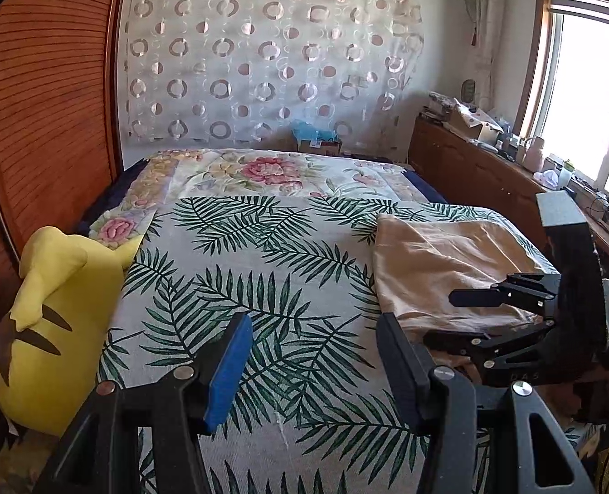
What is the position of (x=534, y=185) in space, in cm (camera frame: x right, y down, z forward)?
(119.1, -32.7, 106.5)

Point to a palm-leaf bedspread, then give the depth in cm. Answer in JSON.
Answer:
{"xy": [248, 290], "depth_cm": 26.4}

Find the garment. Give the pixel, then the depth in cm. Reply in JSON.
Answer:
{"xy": [438, 258], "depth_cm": 29.3}

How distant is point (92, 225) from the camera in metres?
0.61

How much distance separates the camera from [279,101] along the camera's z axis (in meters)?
1.81

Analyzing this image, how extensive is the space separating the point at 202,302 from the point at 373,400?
0.17 m

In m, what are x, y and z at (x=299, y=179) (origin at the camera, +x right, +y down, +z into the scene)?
(-0.021, -0.276, 1.132)

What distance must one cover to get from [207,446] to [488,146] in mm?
1969

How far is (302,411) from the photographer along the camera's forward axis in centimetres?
17.5

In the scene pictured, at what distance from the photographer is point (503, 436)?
0.159 ft

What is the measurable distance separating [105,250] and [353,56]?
198.1 cm

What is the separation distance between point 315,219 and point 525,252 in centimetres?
33.2

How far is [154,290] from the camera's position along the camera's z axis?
24.7 centimetres

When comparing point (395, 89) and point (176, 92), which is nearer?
point (176, 92)

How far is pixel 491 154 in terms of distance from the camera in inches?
54.07

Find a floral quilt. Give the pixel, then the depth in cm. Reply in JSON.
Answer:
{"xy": [266, 171], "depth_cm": 117.1}

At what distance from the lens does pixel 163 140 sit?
1.78m

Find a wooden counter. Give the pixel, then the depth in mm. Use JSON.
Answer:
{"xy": [479, 168], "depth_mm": 1450}

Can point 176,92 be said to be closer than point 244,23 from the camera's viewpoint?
No

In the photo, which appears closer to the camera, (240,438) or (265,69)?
(240,438)

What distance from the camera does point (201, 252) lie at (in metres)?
0.30

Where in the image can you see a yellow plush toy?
[48,322]
